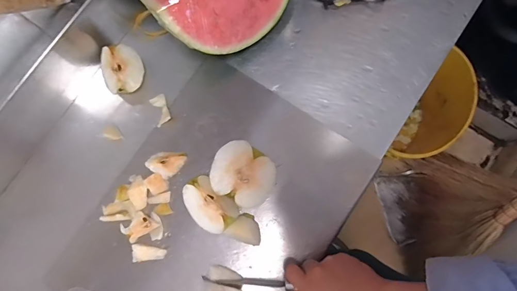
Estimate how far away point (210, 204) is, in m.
0.42
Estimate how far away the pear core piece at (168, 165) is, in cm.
46.5
